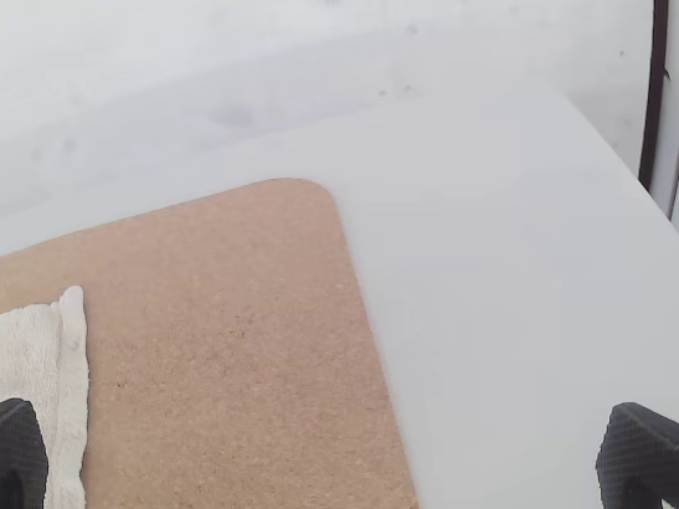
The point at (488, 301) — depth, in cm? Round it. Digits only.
34
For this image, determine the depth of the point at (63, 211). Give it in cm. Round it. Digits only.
45
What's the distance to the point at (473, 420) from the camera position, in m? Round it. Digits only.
0.29
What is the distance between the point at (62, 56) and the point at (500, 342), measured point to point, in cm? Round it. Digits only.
56
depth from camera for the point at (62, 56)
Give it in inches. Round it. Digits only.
26
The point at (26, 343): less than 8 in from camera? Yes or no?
No
